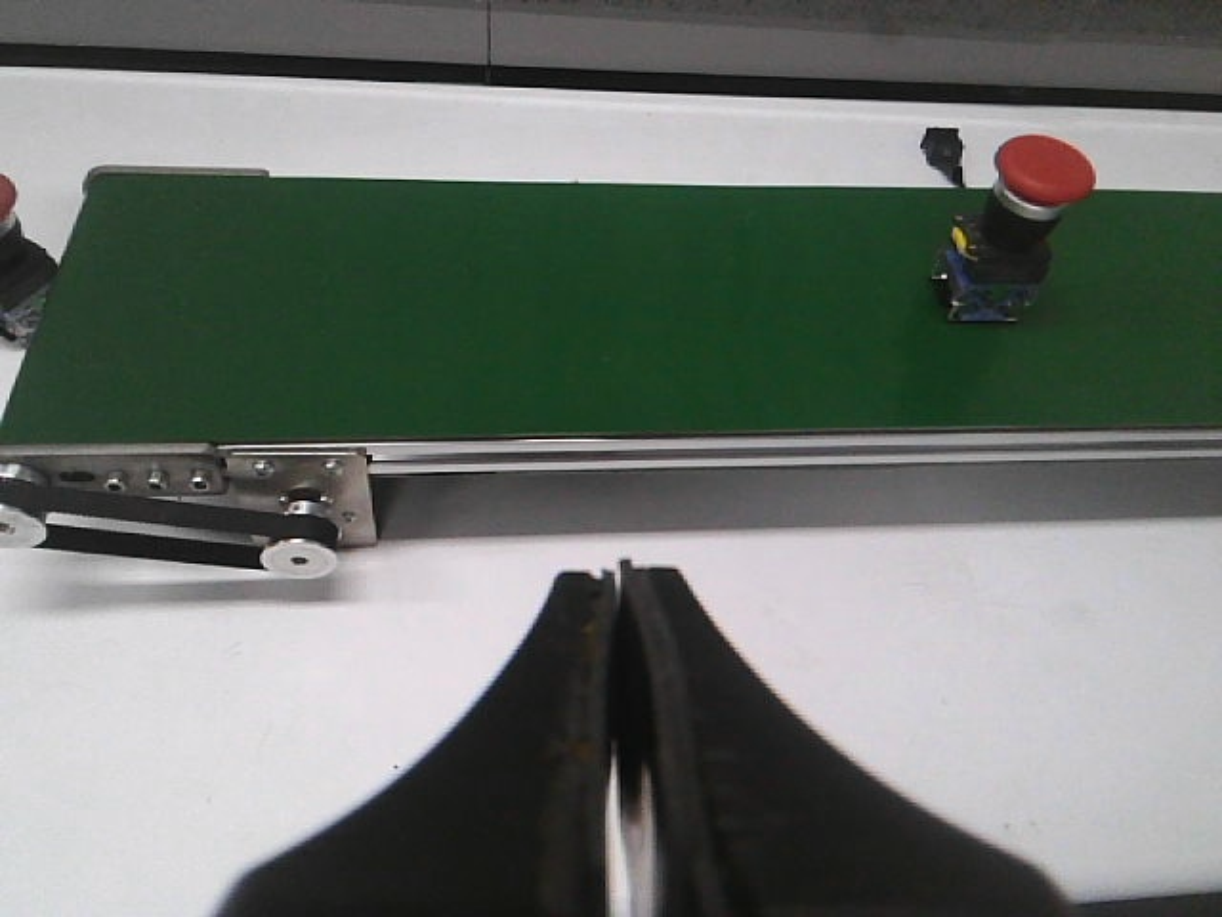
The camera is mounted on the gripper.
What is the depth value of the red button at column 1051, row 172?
36.1 cm
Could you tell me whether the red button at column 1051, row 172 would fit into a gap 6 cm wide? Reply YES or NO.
YES
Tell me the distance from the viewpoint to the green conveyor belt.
37.6 cm
